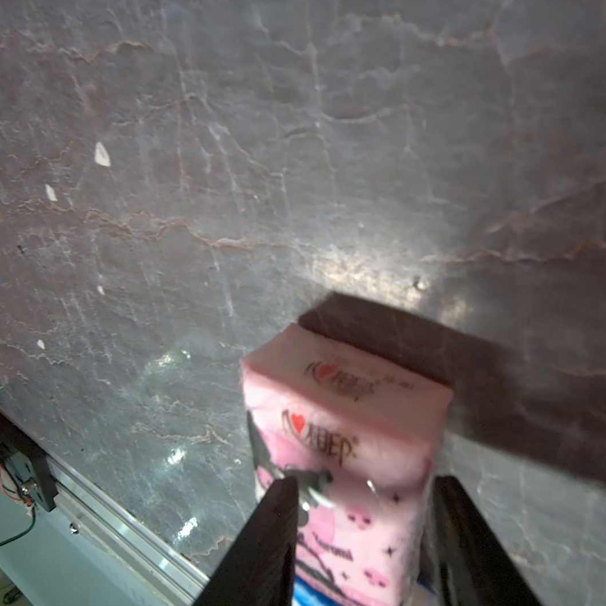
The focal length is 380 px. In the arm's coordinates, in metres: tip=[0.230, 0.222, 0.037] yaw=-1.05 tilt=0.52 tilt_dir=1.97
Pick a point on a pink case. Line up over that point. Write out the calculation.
Pink case: at (345, 416)
Going straight down, the gripper lands at: (361, 501)
Gap right in the picture ≈ -0.006 m
Gap up in the picture ≈ 0.020 m
Picture right, in the arm's axes = (cos(yaw), sin(yaw)) = (cos(-1.05), sin(-1.05)) = (0.498, -0.867)
Picture up, in the arm's axes = (-sin(yaw), cos(yaw)) = (0.867, 0.498)
Move = gap right · picture right + gap up · picture up = -0.006 · (0.498, -0.867) + 0.020 · (0.867, 0.498) = (0.014, 0.015) m
New position = tip + move = (0.230, 0.222) + (0.014, 0.015) = (0.244, 0.237) m
Length of the move = √(0.014² + 0.015²) = 0.021 m
Lined up already (within 0.02 m)? 0.021 ≥ 0.02, so no
